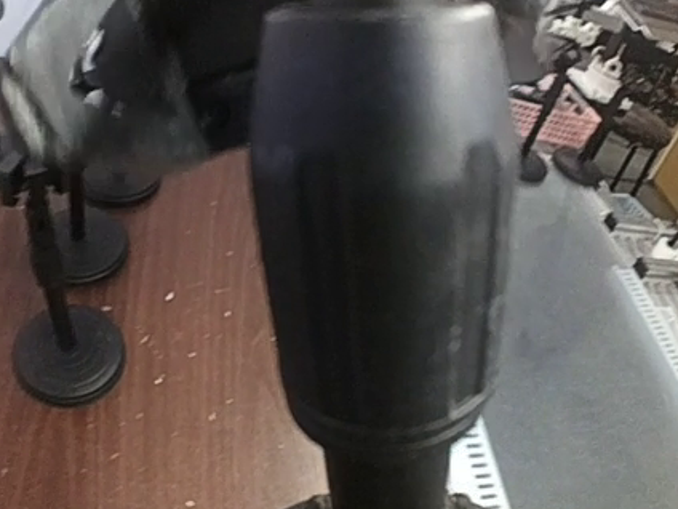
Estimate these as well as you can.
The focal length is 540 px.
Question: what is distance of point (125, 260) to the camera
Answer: 56.6 cm

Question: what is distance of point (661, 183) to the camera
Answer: 260.8 cm

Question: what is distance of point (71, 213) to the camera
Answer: 52.2 cm

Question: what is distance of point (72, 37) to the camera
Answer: 9.0 cm

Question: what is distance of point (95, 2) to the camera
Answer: 10.0 cm

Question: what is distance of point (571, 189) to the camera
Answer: 91.2 cm

